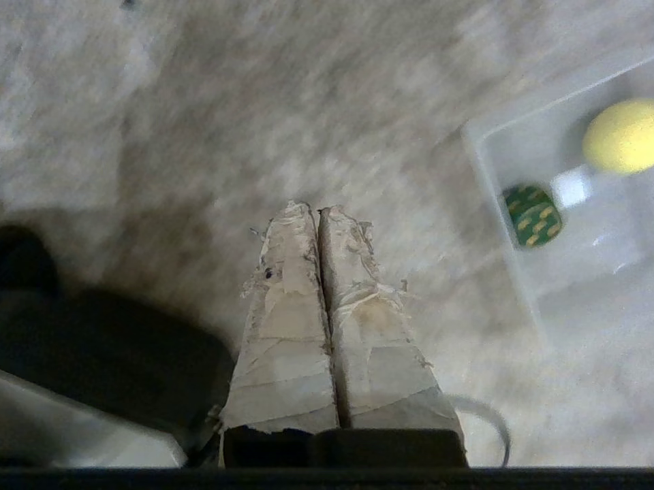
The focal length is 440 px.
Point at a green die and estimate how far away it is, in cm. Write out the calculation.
Position in the image: (532, 216)
Opposite edges: (524, 183), (543, 244)
Size in pixels = sqrt((543 - 524)^2 + (244 - 183)^2) = 64 px
True size ≈ 6.4 cm
Depth = focal length * true size / size in pixels = 440 * 6.4 / 64 = 44.0 cm
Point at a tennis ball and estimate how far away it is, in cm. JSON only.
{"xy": [629, 137], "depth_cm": 38.7}
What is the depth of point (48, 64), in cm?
42.9
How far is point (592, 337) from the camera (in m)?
0.542
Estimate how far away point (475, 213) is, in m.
0.481
